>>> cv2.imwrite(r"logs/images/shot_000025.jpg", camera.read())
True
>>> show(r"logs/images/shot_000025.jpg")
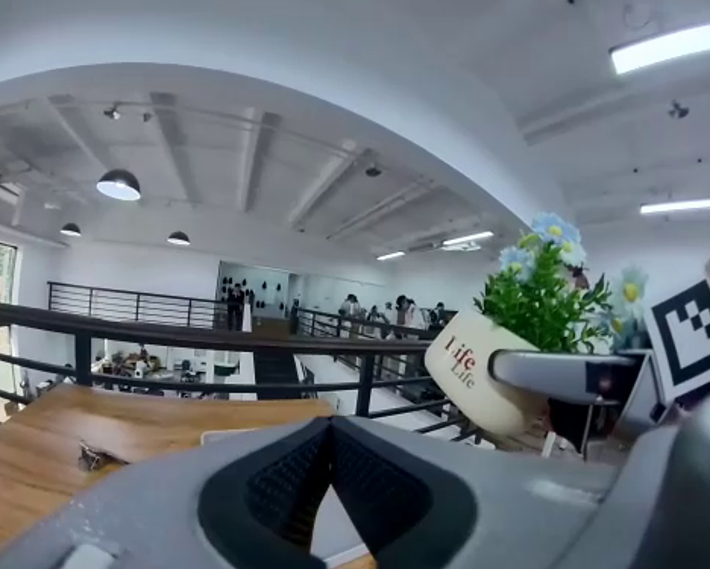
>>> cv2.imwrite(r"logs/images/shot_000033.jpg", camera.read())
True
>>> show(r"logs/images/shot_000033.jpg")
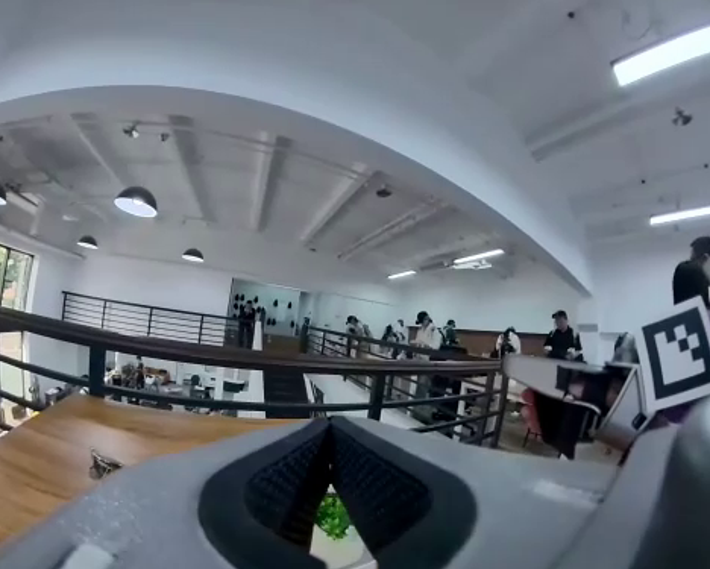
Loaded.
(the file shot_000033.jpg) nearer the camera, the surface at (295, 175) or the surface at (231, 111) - the surface at (231, 111)
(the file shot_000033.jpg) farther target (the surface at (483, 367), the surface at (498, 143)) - the surface at (498, 143)
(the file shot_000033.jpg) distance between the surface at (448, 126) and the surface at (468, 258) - 4.0 m
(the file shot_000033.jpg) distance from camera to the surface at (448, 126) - 1.6 m
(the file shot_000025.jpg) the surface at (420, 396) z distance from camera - 2.8 m
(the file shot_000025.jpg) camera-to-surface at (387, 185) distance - 4.4 m
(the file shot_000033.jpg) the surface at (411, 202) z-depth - 4.3 m
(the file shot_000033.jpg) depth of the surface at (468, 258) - 5.1 m
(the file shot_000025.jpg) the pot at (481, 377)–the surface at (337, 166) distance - 4.3 m
